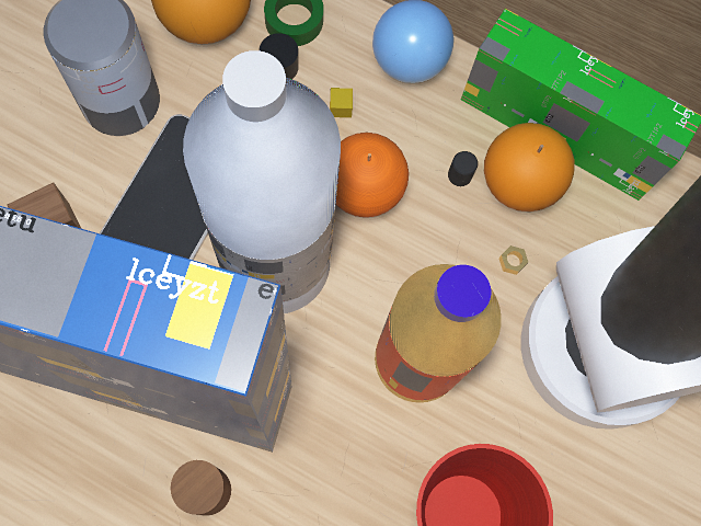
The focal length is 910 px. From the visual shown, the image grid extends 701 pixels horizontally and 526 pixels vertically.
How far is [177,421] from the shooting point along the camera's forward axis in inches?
25.85

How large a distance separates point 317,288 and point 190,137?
0.231 metres

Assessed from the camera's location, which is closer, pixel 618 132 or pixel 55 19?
pixel 55 19

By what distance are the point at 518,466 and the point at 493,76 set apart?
0.983 ft

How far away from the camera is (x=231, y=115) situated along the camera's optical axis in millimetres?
448

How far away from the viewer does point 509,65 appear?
690 mm

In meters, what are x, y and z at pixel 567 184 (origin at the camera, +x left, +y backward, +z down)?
(-0.168, -0.711, -0.061)

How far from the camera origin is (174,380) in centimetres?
40.9

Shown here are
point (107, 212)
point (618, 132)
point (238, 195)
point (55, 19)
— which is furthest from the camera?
point (107, 212)

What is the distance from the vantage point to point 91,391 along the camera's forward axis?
62.0 centimetres

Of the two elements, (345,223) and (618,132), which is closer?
(618,132)

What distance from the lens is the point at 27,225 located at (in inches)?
15.91

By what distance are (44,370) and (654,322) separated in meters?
0.365

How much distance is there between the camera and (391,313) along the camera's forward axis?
0.574 meters

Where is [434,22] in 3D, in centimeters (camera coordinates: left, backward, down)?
(-6.6, -72.4, -19.0)

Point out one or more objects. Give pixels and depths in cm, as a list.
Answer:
- nut [515, 252]: 73.4 cm
- bottle [437, 331]: 53.5 cm
- box [75, 308]: 39.5 cm

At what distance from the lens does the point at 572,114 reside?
2.299 feet

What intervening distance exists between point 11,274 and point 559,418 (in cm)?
45.2
